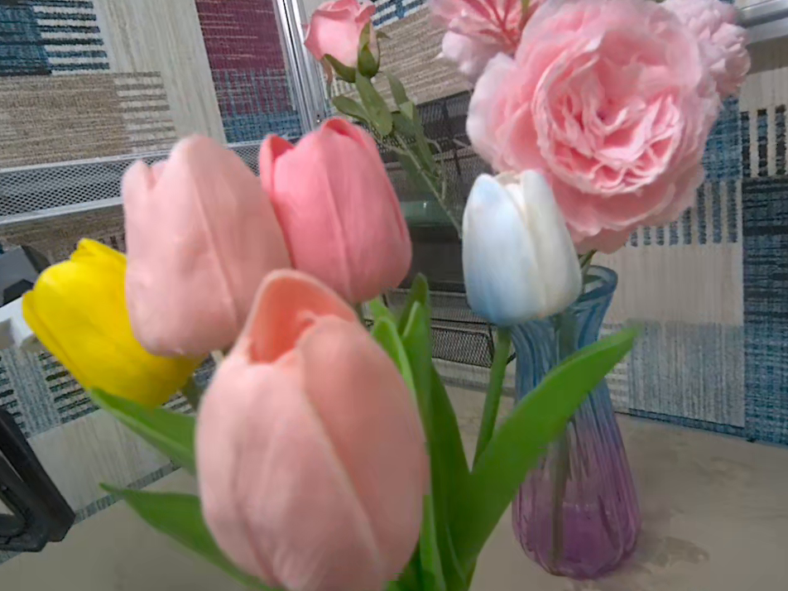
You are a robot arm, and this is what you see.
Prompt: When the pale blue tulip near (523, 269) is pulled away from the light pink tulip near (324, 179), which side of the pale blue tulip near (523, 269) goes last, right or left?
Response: left

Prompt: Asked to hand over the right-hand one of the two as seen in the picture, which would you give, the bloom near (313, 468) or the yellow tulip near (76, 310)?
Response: the bloom

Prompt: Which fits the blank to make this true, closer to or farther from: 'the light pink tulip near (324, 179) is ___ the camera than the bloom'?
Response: farther from

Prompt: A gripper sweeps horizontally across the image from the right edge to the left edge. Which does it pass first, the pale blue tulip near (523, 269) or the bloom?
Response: the pale blue tulip

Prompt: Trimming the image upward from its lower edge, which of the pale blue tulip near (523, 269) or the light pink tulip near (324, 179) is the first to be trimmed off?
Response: the pale blue tulip

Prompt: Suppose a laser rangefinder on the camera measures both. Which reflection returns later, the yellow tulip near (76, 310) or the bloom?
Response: the yellow tulip

